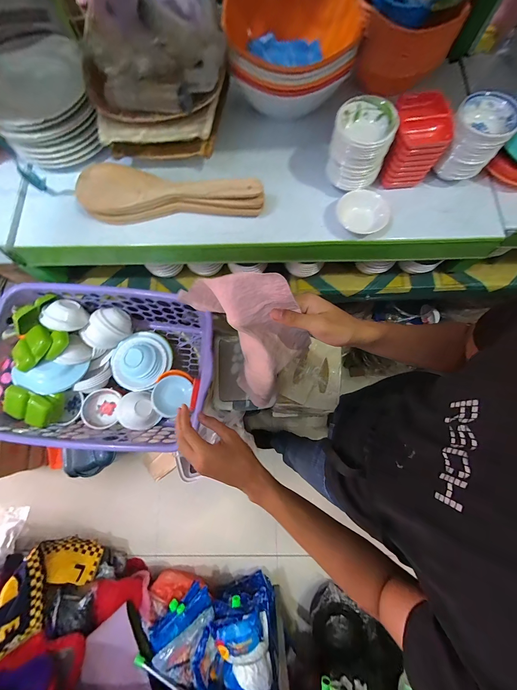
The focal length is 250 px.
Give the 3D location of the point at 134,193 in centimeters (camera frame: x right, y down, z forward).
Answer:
(-21.4, -25.7, 42.6)

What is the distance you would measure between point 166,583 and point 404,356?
134.8cm

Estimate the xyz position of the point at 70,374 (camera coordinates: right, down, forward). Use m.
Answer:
(-0.424, 0.067, 0.546)

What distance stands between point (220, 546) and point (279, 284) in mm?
1435

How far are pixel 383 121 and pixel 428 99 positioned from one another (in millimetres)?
85

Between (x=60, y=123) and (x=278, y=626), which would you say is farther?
(x=278, y=626)

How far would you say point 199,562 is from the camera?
3.825ft

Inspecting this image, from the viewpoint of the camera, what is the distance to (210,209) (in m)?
0.45

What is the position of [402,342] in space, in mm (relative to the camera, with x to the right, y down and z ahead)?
(200, -4, 360)

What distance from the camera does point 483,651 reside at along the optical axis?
17.2cm

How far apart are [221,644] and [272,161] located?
143.9 centimetres

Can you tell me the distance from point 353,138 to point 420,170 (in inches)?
5.62

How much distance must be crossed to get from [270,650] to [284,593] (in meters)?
0.26

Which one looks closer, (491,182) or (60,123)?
(60,123)

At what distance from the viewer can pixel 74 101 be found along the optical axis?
1.402 feet

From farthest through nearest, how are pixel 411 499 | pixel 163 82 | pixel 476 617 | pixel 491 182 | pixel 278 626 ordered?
pixel 278 626, pixel 491 182, pixel 163 82, pixel 411 499, pixel 476 617

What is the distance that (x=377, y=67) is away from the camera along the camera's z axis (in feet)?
1.55

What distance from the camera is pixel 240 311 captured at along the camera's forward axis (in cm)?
28.6

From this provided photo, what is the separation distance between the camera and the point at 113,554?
1.12 meters

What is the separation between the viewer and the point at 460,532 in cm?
20.4

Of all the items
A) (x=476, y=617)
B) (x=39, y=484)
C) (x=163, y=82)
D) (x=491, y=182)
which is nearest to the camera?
(x=476, y=617)

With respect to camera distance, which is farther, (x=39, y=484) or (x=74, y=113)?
(x=39, y=484)

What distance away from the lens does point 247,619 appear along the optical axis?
88.6 cm
